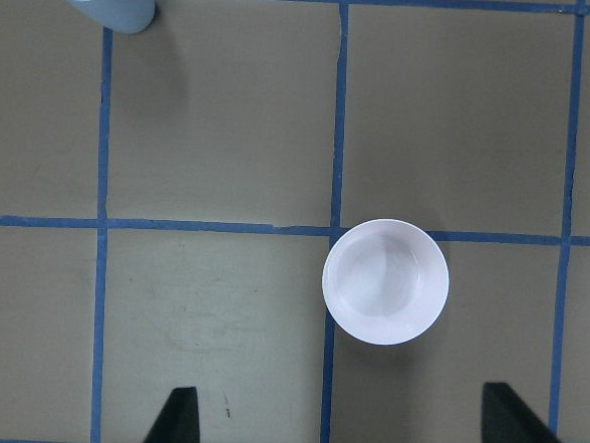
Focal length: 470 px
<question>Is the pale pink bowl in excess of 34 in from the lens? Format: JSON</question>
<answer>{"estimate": false}</answer>
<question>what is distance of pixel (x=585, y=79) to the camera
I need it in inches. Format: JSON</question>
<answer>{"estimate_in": 18.5}</answer>
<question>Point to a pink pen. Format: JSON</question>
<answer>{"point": null}</answer>
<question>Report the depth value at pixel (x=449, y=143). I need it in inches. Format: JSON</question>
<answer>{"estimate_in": 18.6}</answer>
